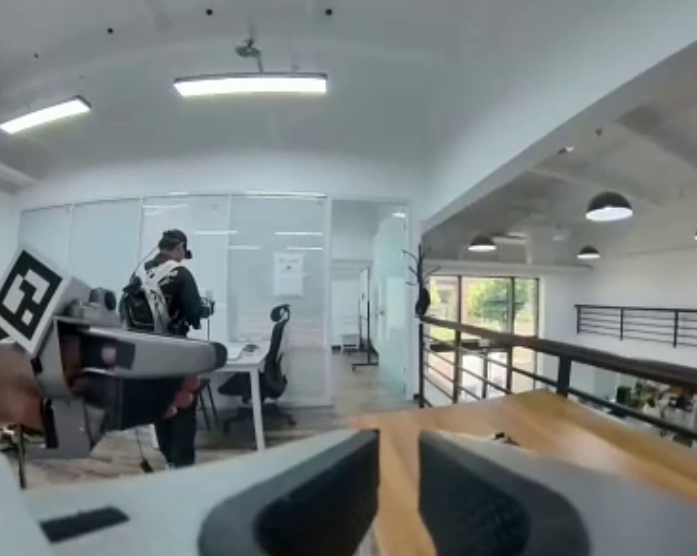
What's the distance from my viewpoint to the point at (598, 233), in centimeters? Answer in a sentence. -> Along the camera's viewing axis, the point at (598, 233) is 528.2 cm out.
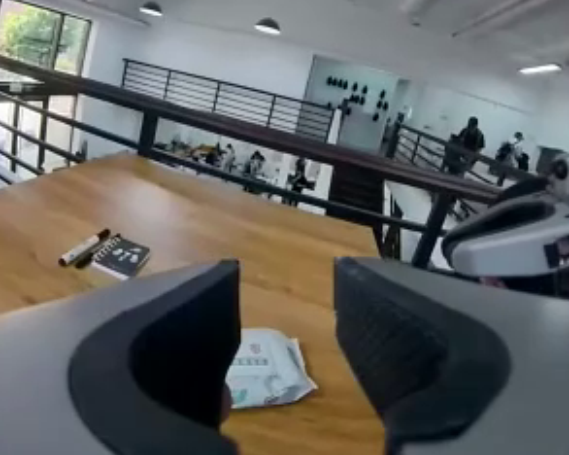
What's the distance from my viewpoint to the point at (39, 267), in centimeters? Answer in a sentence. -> Along the camera's viewing axis, the point at (39, 267) is 47.9 cm out.
